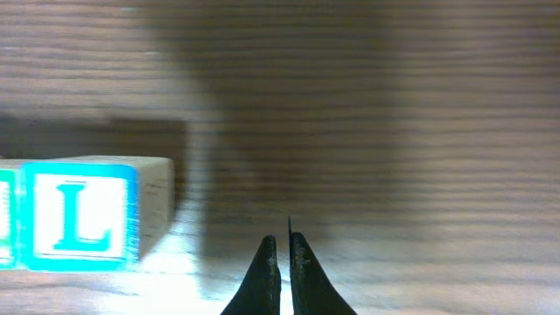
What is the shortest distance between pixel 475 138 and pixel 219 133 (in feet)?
0.324

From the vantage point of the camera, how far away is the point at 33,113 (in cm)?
10.0

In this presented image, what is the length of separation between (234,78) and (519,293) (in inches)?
5.61

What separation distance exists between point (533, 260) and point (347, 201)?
81 mm

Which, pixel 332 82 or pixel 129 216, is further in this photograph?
pixel 332 82

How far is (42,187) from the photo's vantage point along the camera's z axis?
0.241 ft

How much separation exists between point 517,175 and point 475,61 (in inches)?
1.91

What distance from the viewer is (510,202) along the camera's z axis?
0.374 ft

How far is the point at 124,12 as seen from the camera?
0.328 ft

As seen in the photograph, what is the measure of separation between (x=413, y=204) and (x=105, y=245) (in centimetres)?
10.5

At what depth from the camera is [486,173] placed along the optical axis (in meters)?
0.113

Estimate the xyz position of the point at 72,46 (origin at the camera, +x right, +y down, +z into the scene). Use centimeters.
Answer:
(-7.4, -4.0, 9.9)

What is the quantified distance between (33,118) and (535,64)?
0.622 feet

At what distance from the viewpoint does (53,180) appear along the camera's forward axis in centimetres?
7.4

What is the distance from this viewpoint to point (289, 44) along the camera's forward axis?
105 millimetres

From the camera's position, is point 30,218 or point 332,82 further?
point 332,82

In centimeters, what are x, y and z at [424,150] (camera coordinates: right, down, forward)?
(5.6, -0.3, 11.0)

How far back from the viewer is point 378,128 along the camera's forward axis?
109 millimetres

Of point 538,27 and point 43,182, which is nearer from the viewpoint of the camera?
point 43,182

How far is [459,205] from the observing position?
0.113 m

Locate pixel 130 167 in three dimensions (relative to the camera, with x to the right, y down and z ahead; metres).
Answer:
(-0.040, 0.003, 0.075)
